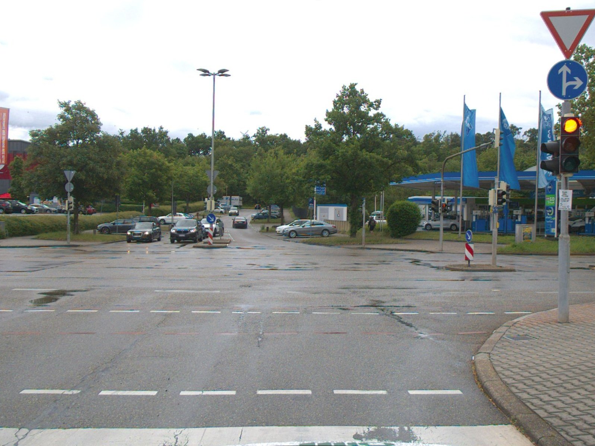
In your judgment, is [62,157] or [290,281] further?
[62,157]

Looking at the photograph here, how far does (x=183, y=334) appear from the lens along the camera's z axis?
826cm

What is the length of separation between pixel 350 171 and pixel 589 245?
16.1 m

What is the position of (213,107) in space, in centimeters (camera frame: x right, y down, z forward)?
(-520, -677, 3718)

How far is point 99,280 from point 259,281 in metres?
4.03

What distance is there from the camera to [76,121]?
145ft

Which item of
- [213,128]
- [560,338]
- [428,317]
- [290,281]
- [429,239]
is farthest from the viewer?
[429,239]

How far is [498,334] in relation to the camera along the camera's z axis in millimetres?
8263

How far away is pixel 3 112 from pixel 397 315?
141 ft

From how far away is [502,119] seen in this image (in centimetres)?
4304

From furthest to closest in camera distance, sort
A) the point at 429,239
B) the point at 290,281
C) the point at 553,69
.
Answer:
the point at 429,239, the point at 290,281, the point at 553,69

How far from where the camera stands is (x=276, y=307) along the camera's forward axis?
11.2m

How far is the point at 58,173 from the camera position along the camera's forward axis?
138 ft

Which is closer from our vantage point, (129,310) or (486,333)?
(486,333)

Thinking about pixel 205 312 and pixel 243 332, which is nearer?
pixel 243 332

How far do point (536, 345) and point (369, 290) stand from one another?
664 centimetres

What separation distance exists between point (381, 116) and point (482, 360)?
3872cm

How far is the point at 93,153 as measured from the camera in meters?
43.3

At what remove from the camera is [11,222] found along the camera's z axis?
4443cm

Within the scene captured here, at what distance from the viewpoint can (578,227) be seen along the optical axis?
53308 mm

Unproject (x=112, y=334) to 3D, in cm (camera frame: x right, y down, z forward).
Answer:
(-252, 144, 826)

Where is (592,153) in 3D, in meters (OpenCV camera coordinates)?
(18.62, -4.20, 37.29)

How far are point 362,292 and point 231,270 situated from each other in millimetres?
6940
